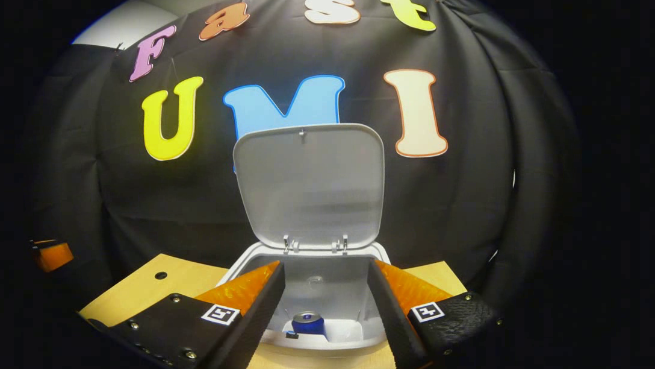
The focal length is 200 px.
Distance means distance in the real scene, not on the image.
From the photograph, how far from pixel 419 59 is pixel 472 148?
1.162 feet

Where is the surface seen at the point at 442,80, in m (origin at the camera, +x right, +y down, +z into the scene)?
(0.356, -0.363, 0.434)

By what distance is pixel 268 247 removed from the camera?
30.1 centimetres

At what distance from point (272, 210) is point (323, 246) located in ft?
0.364

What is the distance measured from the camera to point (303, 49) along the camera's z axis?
1.388 ft

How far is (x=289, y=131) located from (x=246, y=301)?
0.649 ft

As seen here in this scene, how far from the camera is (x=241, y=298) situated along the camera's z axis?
0.275 ft

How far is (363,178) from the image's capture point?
9.87 inches

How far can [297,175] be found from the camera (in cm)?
24.7

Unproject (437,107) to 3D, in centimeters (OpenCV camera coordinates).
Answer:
(32.4, -25.4, 45.4)

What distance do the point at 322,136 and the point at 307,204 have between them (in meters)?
0.110

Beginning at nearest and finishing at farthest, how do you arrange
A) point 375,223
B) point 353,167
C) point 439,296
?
1. point 439,296
2. point 353,167
3. point 375,223

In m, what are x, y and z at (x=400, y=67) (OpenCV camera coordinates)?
(0.211, -0.383, 0.433)

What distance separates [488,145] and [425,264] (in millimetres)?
510

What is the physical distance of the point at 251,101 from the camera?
1.496 ft

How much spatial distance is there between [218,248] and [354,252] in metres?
0.499

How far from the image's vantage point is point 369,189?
0.851 ft

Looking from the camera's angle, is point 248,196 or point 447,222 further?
point 447,222

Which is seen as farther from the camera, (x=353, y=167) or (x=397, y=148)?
(x=397, y=148)

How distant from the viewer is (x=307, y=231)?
29.4 centimetres

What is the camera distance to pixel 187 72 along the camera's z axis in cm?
40.9

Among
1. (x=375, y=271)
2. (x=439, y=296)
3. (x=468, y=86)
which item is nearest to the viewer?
(x=439, y=296)
